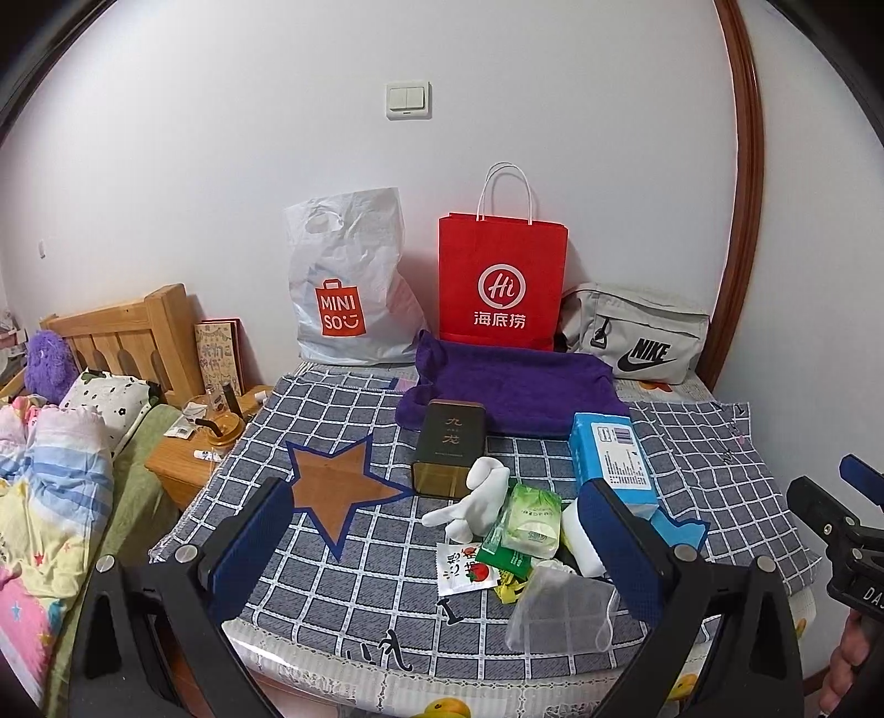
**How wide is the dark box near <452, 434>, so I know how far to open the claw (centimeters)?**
7.5 cm.

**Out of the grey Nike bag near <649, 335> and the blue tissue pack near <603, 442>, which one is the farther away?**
The grey Nike bag.

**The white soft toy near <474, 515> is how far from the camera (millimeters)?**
318 mm.

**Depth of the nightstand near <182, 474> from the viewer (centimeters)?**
59.1 cm.

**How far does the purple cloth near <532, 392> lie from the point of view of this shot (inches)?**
22.5 in.

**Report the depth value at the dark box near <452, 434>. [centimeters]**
40.0 cm.

